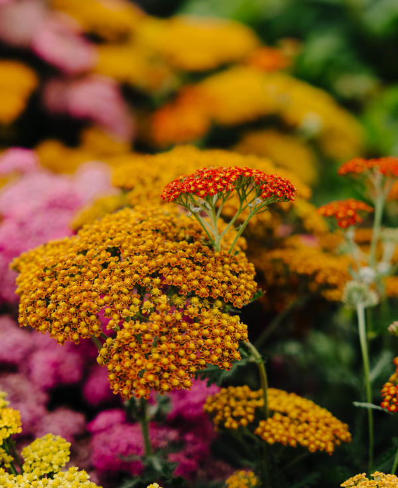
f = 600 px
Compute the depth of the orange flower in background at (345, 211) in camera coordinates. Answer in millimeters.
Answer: Maybe 247 mm.
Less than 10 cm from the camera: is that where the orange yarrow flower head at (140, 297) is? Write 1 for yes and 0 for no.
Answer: 0
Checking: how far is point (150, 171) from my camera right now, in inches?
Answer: Around 10 in.
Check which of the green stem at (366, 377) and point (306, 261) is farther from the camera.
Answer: Point (306, 261) is deeper.
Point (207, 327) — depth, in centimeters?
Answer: Roughly 19 cm from the viewpoint.
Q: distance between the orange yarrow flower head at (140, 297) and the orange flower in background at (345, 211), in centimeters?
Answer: About 10 cm.
